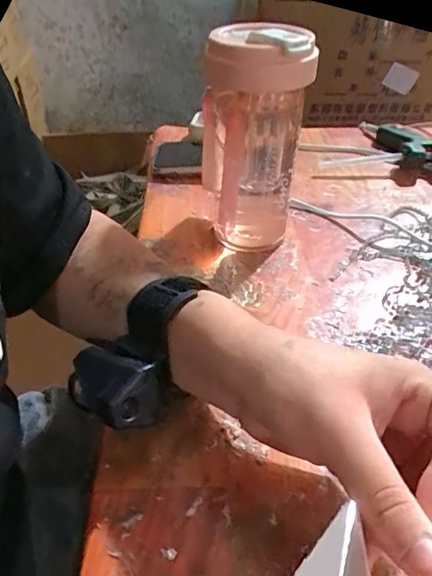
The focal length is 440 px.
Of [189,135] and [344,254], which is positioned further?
[189,135]

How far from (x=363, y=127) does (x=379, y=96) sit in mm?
1099

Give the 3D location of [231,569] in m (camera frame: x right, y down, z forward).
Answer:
(0.007, 0.137, 0.216)

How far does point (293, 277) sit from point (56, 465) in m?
0.26

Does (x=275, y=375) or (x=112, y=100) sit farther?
(x=112, y=100)

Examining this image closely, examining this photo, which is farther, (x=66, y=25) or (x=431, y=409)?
(x=66, y=25)

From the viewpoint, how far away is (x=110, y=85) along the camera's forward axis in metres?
2.11

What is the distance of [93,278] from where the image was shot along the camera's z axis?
302mm

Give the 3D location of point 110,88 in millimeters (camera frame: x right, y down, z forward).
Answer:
(-504, -951, 2118)

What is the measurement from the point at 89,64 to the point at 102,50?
9.3cm

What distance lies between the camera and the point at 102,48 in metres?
2.02

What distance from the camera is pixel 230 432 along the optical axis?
0.27 meters

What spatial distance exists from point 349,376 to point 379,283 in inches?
8.48

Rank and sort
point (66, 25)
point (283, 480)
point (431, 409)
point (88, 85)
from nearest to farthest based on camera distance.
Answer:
point (431, 409)
point (283, 480)
point (66, 25)
point (88, 85)

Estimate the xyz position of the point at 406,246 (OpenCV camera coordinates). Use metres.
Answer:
(0.184, -0.040, 0.428)

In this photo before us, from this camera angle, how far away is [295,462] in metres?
0.26

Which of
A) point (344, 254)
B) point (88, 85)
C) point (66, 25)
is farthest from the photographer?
point (88, 85)

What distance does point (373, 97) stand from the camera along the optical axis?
1.71 meters

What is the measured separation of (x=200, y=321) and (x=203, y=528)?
10.7 centimetres

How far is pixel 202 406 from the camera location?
28.6cm

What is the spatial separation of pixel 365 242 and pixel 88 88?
1989 mm

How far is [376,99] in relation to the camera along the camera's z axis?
168.2 cm

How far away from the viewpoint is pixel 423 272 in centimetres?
39.7
